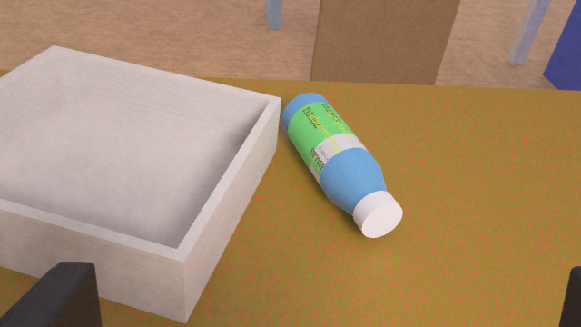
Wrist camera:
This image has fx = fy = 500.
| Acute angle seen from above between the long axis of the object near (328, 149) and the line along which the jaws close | 69 degrees |
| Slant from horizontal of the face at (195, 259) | 90 degrees |
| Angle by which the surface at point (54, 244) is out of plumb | 0 degrees |
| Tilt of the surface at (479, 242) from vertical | 90 degrees |
